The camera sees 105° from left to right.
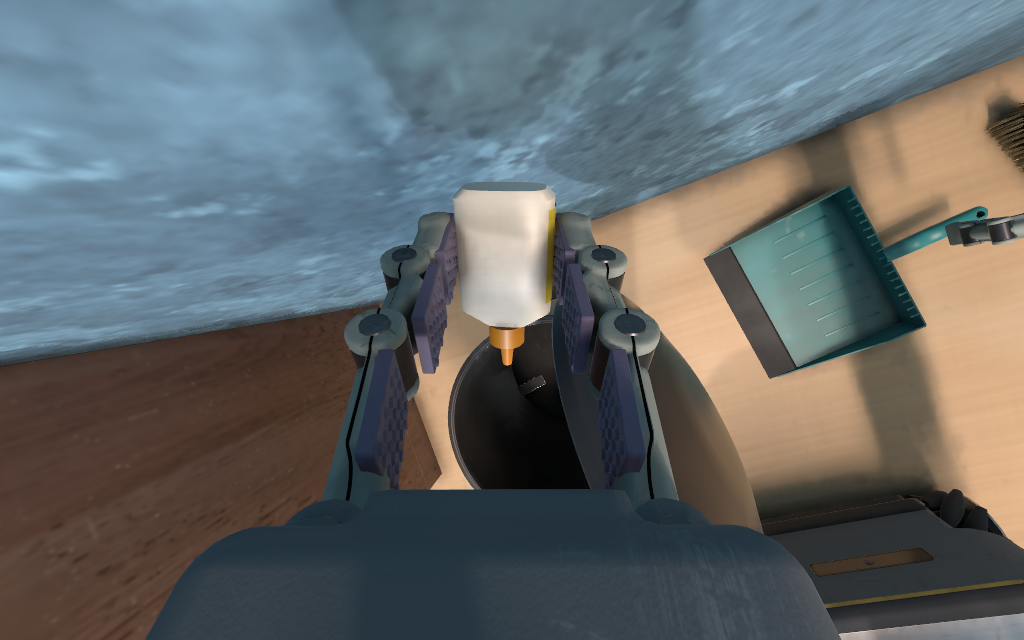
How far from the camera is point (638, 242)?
709 mm

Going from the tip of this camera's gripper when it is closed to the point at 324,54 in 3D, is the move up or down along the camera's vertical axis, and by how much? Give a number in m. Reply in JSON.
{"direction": "up", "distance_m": 0.057}

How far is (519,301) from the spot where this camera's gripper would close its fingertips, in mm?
17

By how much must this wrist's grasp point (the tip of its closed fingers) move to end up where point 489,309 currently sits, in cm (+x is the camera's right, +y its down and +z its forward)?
(-0.6, 1.5, 1.4)

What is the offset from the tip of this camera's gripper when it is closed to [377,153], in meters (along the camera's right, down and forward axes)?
(-0.060, -0.058, 0.045)

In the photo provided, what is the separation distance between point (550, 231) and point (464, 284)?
3.8cm

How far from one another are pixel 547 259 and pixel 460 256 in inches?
1.27

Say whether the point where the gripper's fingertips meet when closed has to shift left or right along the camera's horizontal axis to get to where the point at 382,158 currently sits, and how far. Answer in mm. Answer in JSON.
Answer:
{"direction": "left", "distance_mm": 60}

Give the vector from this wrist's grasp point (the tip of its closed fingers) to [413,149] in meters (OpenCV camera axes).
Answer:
(-0.046, -0.064, 0.053)

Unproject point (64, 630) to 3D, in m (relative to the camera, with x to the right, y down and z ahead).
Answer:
(-0.330, 0.229, 0.290)

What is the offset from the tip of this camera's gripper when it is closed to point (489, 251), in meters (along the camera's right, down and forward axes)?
(-0.006, -0.005, 0.003)

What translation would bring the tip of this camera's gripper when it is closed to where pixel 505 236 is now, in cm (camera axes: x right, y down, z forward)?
(0.0, -1.0, -0.1)

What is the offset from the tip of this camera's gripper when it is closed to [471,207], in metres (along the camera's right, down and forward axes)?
(-0.011, -0.019, -0.004)

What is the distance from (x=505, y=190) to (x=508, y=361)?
0.244 ft

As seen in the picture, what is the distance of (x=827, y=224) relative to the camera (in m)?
0.64

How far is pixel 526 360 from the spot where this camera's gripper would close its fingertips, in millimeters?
622

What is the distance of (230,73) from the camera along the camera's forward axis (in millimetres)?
109

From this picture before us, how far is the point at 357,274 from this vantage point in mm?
448

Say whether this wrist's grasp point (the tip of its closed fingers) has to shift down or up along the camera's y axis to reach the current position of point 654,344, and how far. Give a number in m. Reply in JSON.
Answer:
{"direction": "down", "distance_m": 0.025}

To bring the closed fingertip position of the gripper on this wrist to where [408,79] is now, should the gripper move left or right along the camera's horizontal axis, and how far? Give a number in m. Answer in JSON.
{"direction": "left", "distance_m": 0.034}
